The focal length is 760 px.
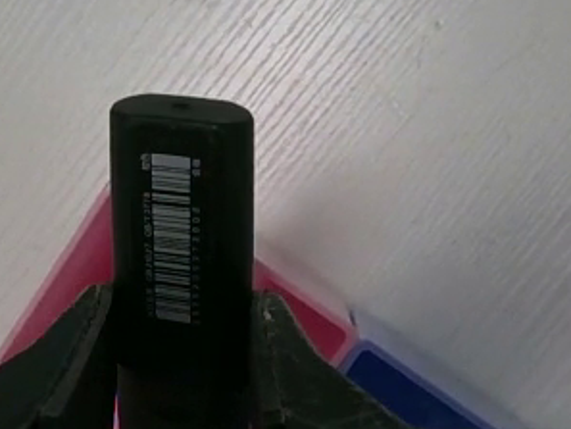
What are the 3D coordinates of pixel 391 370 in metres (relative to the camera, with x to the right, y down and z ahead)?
(0.026, 0.038, 0.189)

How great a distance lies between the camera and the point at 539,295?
10.12 inches

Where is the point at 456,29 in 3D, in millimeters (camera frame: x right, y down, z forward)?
(57, -62, 258)

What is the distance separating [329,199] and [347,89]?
3.8 cm

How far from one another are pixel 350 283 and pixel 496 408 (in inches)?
2.48

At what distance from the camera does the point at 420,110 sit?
0.849 feet

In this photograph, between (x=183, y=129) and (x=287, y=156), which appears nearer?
(x=183, y=129)

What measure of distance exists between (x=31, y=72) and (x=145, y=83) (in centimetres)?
4.2

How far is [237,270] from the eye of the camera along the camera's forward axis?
133mm

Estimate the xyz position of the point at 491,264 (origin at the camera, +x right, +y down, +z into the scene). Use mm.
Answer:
(68, 17, 258)

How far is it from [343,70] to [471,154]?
0.051m

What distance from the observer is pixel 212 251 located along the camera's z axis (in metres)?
0.130

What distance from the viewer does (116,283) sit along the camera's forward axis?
13.6 cm

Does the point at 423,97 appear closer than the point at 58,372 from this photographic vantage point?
No

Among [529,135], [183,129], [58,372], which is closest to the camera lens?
[58,372]

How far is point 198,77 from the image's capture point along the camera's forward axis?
262 millimetres

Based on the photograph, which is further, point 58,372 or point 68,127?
point 68,127

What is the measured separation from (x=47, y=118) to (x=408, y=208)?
0.131 metres

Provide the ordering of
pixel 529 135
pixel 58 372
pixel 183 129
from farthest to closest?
pixel 529 135, pixel 183 129, pixel 58 372

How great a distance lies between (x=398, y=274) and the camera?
0.851 ft

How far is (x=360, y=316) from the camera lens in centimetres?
25.9

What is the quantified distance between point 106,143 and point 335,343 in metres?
0.121

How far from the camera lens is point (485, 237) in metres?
0.258
